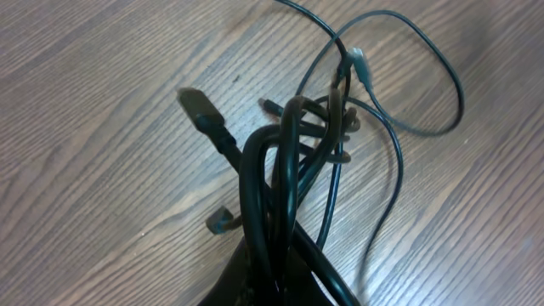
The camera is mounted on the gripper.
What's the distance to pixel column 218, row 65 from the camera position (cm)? 29.2 cm
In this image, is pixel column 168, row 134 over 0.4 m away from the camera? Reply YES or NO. NO
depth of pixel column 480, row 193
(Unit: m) 0.287 m
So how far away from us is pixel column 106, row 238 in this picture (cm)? 26.4 cm
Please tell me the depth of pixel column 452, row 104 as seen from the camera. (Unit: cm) 29.9 cm
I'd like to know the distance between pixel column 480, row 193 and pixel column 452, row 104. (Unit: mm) 99 mm
